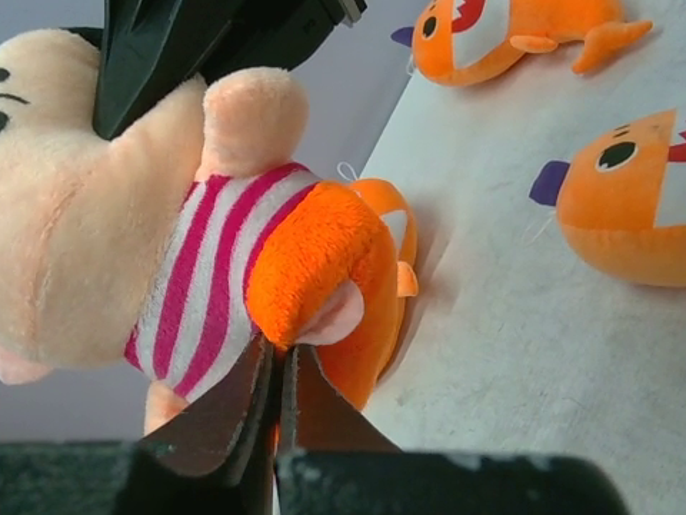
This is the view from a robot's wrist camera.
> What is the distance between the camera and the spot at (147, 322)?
Somewhere near 6.1 in.
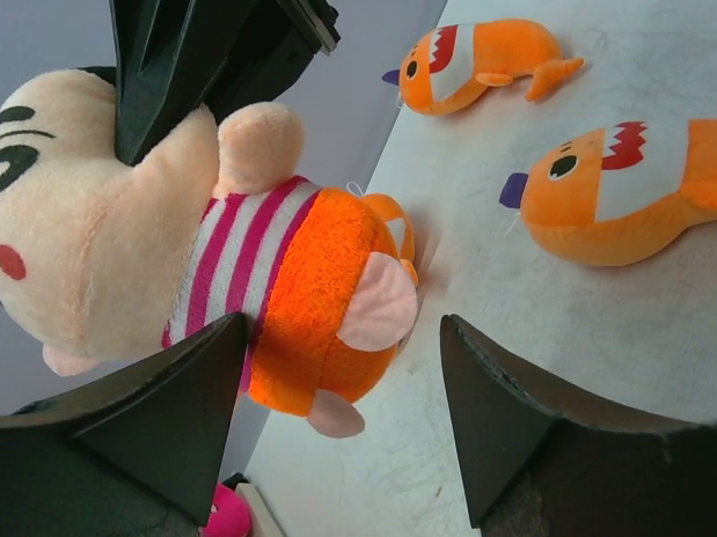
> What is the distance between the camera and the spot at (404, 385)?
Somewhere near 19.8 in.
